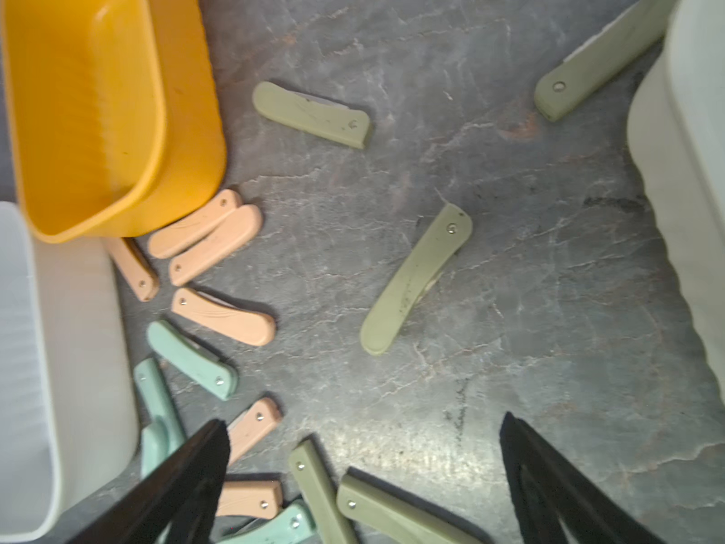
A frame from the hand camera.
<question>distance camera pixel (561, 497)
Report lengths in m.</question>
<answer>0.070</answer>
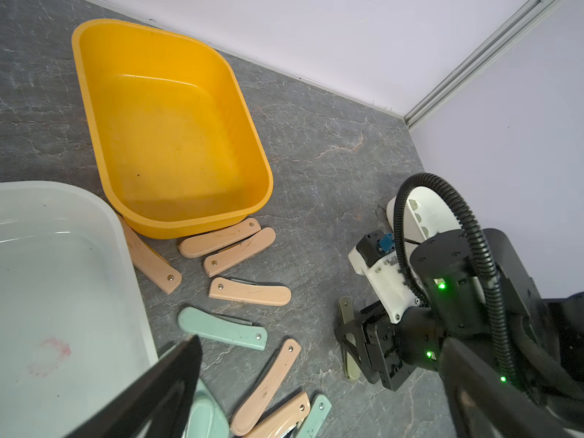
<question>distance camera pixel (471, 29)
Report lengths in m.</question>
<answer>0.536</answer>
